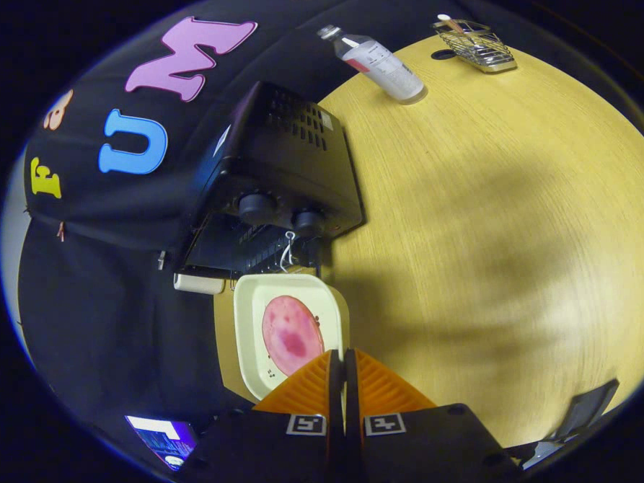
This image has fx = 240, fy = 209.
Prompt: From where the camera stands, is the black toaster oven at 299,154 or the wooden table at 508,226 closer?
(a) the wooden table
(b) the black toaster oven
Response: (a)

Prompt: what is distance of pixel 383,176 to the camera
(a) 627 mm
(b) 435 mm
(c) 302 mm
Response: (c)

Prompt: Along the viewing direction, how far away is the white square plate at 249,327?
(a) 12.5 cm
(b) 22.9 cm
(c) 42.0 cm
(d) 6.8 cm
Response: (b)

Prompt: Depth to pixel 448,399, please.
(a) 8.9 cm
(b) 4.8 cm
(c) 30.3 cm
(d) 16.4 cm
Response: (d)

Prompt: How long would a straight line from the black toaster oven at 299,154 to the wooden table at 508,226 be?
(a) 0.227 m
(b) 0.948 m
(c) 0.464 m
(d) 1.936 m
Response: (a)

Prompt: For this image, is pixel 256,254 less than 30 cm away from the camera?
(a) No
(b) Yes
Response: (a)

